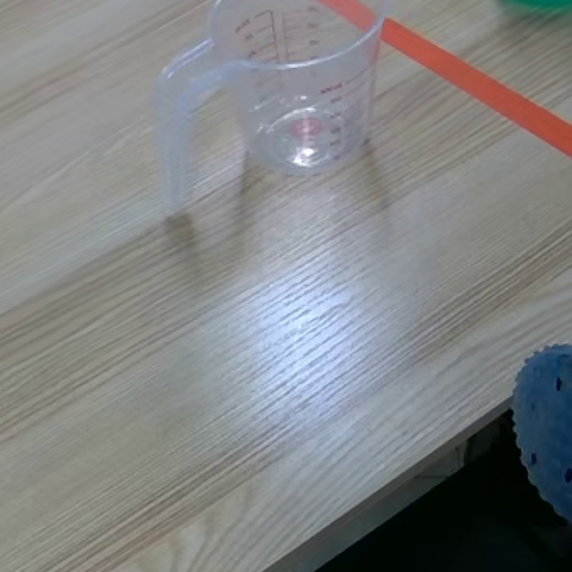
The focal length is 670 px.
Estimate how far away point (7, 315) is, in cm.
37.7
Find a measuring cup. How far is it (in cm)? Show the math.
Location: (298, 78)
Endpoints: (156, 105), (377, 47)
Size in the image = sqrt((377 - 156)**2 + (105 - 47)**2) = 228 px
Actual size ~ 11.5 cm
Distance from the camera = focal length * actual size / size in the image = 670 * 11.5 / 228 = 33.8 cm
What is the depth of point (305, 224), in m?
0.373
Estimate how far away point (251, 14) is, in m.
0.374
